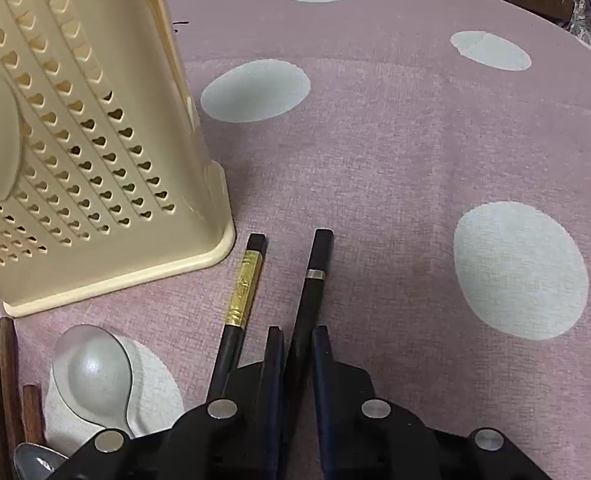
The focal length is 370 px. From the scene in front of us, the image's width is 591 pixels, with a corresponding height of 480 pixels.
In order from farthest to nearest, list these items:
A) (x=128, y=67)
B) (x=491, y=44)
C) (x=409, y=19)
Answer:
(x=409, y=19)
(x=491, y=44)
(x=128, y=67)

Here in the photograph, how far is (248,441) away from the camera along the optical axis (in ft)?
0.222

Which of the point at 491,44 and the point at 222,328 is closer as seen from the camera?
the point at 222,328

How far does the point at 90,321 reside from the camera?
14.3cm

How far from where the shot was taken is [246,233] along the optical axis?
16.0 cm

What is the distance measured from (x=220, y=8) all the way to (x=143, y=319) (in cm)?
33.3

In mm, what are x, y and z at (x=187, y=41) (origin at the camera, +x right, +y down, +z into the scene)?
(-96, -177, 285)

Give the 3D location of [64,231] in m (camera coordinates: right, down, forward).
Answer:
(-0.084, -0.003, 0.116)

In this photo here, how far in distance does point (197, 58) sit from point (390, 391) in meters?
0.266

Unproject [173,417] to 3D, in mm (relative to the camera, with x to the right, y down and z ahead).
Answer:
(-45, 65, 118)

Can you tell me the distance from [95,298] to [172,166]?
83 mm

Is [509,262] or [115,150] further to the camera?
[509,262]

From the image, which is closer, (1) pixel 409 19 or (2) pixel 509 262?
(2) pixel 509 262

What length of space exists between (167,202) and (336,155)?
0.093m

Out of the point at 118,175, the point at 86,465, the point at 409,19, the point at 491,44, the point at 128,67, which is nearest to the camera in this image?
the point at 86,465

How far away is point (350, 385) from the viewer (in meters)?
0.087

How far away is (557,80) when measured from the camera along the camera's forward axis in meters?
0.213

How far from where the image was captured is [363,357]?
0.125m

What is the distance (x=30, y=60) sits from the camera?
0.206 feet

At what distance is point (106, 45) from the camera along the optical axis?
0.069 metres

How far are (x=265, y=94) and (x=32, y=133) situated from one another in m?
0.161

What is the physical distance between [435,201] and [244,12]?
27.7 centimetres

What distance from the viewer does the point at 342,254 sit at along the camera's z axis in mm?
149
